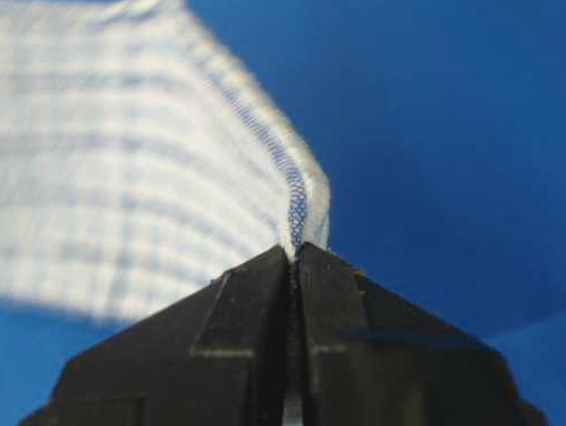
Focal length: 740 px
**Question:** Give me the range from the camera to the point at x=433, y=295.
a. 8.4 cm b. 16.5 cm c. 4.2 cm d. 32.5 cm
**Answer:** d

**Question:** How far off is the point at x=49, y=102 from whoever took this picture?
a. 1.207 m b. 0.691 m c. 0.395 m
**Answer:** c

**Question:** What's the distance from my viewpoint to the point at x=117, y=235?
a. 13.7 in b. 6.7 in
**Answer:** a

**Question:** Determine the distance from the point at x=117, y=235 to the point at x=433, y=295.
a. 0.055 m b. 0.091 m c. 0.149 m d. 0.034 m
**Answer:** c

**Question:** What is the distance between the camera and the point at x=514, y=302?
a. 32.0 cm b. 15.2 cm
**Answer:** a

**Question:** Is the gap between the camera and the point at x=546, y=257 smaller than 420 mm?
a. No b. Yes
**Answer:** b

